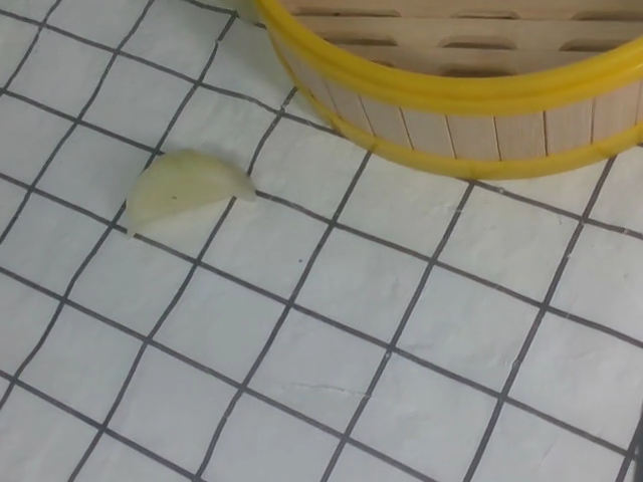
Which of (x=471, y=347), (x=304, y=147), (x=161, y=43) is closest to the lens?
(x=471, y=347)

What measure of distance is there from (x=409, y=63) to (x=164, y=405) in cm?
17.4

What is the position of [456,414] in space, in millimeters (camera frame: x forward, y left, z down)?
(345, -51, 66)

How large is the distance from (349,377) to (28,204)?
0.183m

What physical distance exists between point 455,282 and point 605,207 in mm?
67

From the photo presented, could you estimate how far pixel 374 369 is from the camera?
0.361 metres

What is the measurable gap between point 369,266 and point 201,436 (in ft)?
0.319

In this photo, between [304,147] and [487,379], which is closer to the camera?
[487,379]

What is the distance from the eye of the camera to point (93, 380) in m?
0.392

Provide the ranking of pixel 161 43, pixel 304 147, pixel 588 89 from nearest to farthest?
pixel 588 89
pixel 304 147
pixel 161 43

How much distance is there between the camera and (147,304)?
400 millimetres

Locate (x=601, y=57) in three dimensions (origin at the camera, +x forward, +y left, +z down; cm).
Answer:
(31.5, -9.7, -6.4)

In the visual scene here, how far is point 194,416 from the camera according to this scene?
14.69 inches

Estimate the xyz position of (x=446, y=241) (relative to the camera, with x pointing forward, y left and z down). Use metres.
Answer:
(0.375, -0.052, 0.000)

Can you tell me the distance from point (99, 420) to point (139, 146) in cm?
13.1

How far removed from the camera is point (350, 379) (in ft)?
1.188

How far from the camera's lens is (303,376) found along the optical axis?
368 mm

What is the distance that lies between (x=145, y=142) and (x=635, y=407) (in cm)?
24.9

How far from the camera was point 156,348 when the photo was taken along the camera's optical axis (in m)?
0.390

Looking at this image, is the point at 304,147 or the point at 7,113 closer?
the point at 304,147

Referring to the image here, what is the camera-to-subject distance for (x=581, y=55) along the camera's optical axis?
35.9cm

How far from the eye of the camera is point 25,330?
41.1 centimetres
